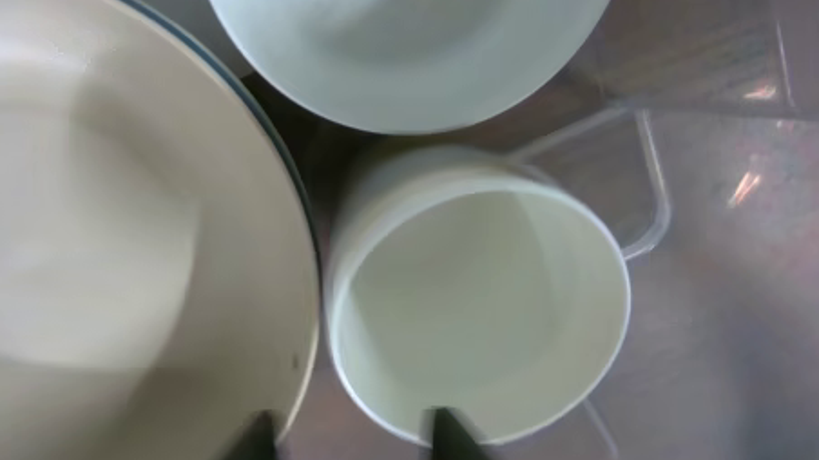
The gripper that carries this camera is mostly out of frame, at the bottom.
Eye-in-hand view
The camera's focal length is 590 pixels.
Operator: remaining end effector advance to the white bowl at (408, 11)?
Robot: Around 6.0 inches forward.
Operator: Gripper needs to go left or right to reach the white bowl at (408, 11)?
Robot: Right for the white bowl at (408, 11).
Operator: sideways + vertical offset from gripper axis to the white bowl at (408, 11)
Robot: Shift 0.7 inches right and 2.0 inches up.
